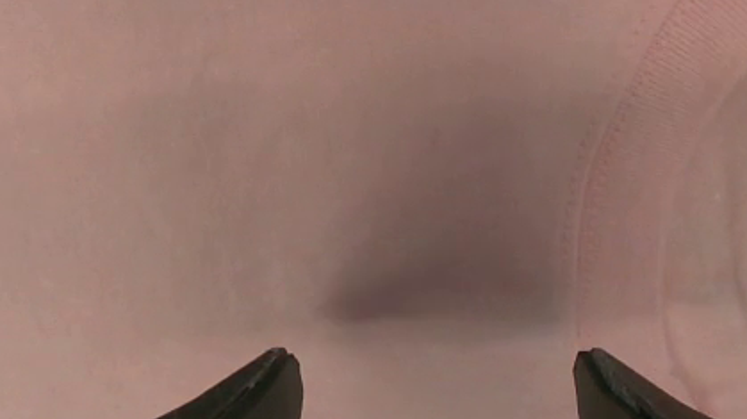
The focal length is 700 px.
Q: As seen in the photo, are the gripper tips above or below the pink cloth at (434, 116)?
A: below
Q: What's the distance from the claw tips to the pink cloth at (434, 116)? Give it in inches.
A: 2.0
